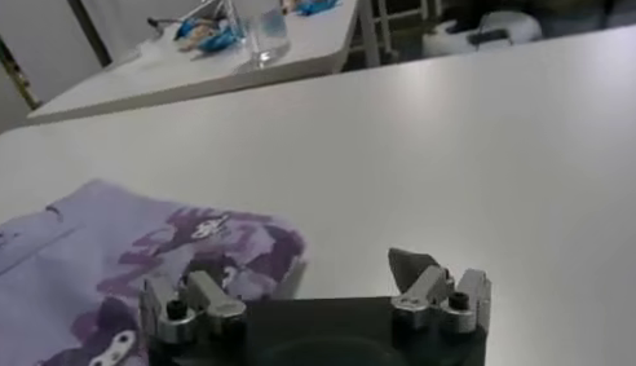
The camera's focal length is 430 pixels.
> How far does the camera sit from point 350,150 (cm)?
38.4 cm
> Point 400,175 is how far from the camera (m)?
0.333 m
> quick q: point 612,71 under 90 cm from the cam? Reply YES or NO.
YES
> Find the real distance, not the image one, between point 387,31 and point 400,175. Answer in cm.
287.0 cm
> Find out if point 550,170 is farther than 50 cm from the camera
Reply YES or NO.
NO
